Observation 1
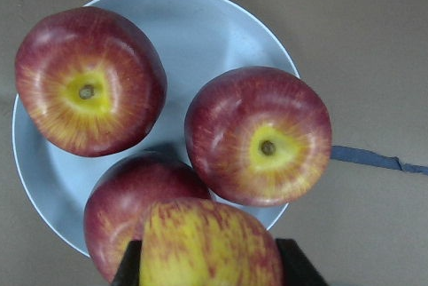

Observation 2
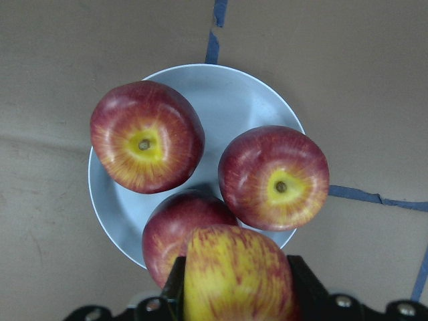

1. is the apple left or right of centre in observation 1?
left
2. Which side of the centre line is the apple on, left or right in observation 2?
left
